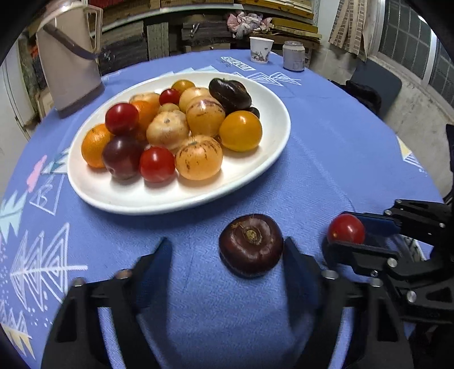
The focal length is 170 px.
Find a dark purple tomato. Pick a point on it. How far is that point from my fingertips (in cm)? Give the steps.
Where the fingertips would meet: at (227, 238), depth ≈ 13.1 cm
Dark purple tomato: at (250, 244), depth ≈ 10.4 cm
Forward = object depth − fingertip depth = 10.4 − 13.1 = -2.7 cm
Right of the fingertips ≈ 1.4 cm
Down from the fingertips ≈ -0.3 cm
Straight-line distance = √(forward² + right² + down²) = √((-2.7)² + 1.4² + (-0.3)²) = 3.1 cm
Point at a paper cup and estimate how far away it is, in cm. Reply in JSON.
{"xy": [261, 49], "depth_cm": 37.2}
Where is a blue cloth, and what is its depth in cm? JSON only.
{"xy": [340, 142], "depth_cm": 20.1}
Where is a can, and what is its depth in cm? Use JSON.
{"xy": [294, 55], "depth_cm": 34.3}
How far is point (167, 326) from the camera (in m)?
0.09
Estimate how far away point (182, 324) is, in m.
0.09
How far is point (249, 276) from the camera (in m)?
0.11
